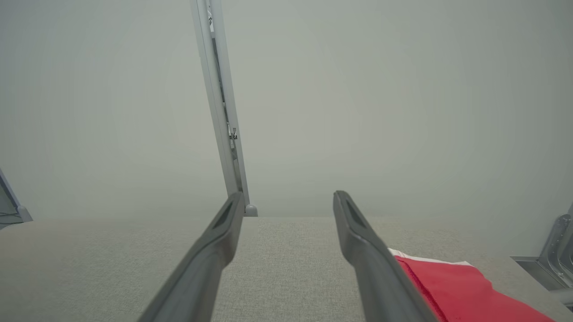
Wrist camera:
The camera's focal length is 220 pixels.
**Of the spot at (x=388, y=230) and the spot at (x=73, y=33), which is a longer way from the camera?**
My answer is the spot at (x=73, y=33).

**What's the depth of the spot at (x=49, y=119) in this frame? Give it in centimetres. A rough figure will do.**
Somewhere near 71cm.

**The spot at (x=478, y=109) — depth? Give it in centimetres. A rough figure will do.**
55cm or so.

